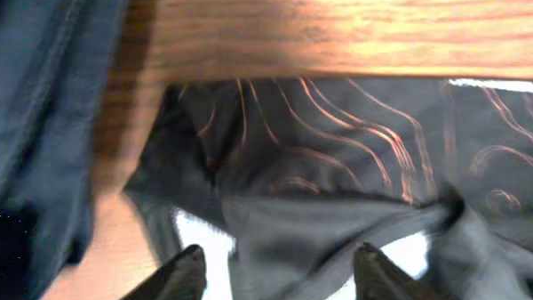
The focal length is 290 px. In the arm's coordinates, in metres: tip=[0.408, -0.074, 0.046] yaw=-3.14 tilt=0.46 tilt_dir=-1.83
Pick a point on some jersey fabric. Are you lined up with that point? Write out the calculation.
Jersey fabric: pixel (314, 147)
Where the gripper would land: (266, 220)
Gap right in the image ≈ 0.026 m
Gap up in the image ≈ 0.038 m
Image right, in the arm's axes = (cos(yaw), sin(yaw)) = (cos(-3.14), sin(-3.14)) = (-1.000, -0.002)
Image up, in the arm's axes = (-sin(yaw), cos(yaw)) = (0.002, -1.000)
Move = gap right × image right + gap up × image up = 0.026 × (-1.000, -0.002) + 0.038 × (0.002, -1.000) = (-0.026, -0.038) m
New position = tip + move = (0.408, -0.074) + (-0.026, -0.038) = (0.382, -0.112) m
Length of the move = √((-0.026)² + (-0.038)²) = 0.046 m
Lined up (within 0.02 m)? 0.046 ≥ 0.02, so no
